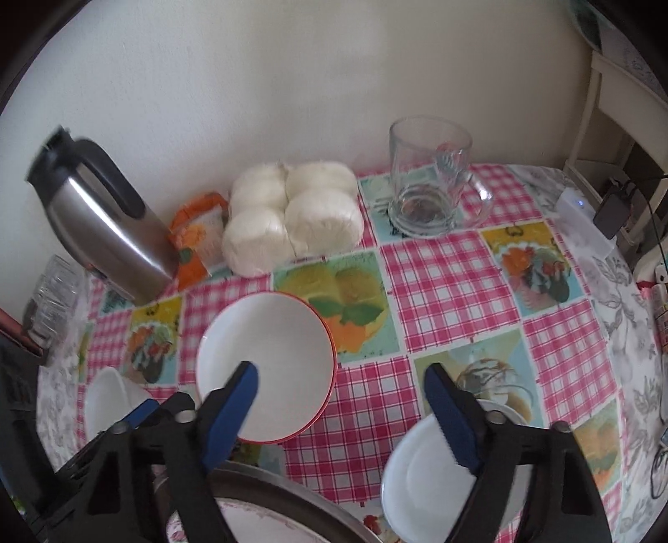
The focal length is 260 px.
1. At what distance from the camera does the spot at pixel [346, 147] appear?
about 33.8 cm
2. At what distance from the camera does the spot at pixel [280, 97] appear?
about 25.5 cm
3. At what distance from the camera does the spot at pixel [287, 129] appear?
about 29.9 cm
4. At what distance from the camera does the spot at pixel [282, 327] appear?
about 19.5 cm
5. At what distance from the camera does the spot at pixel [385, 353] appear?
about 22.1 cm
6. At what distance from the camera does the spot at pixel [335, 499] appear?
about 16.6 cm
